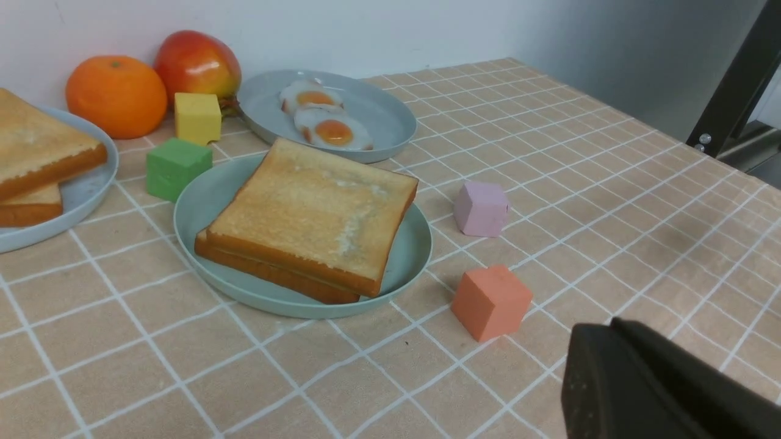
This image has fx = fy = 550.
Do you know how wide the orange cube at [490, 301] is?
about 5.4cm
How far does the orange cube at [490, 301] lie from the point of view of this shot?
about 34.6cm
